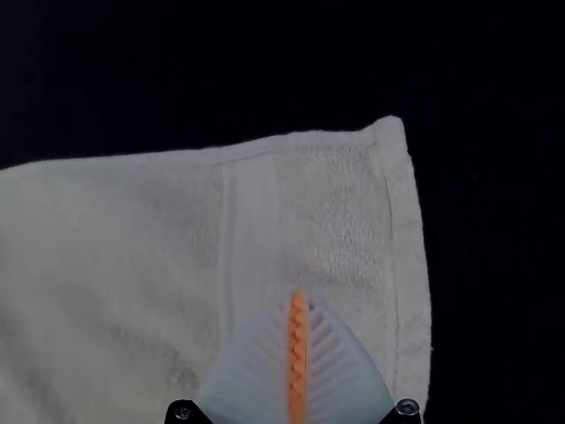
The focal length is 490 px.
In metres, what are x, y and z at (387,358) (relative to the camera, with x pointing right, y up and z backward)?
(0.039, -0.053, -0.181)

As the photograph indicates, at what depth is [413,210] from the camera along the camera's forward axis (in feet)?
0.638

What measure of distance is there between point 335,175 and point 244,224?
5.8 cm

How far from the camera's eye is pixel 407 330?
0.183m

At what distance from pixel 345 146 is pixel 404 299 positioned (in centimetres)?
7.1

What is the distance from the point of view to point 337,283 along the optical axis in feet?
0.509

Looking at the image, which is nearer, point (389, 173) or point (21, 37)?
point (389, 173)

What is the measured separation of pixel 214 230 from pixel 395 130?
9.1 centimetres

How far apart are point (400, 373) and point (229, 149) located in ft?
0.417

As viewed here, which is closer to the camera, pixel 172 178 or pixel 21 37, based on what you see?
pixel 172 178

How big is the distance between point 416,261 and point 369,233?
0.072 feet

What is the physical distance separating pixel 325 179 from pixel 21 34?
312mm

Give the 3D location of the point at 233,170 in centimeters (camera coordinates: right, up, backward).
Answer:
(-2.3, 2.1, -20.6)

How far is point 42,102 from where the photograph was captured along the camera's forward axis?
288mm

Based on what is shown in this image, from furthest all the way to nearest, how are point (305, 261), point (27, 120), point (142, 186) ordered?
point (27, 120) → point (142, 186) → point (305, 261)

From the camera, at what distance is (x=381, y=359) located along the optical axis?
181mm

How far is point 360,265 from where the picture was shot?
0.171 meters

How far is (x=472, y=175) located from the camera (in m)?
0.191

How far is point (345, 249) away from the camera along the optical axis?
0.545 ft

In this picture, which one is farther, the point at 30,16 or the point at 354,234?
the point at 30,16

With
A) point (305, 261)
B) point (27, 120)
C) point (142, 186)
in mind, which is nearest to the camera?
point (305, 261)

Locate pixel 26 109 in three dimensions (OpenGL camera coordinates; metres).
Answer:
(-0.188, 0.080, -0.293)

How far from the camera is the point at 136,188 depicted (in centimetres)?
18.7
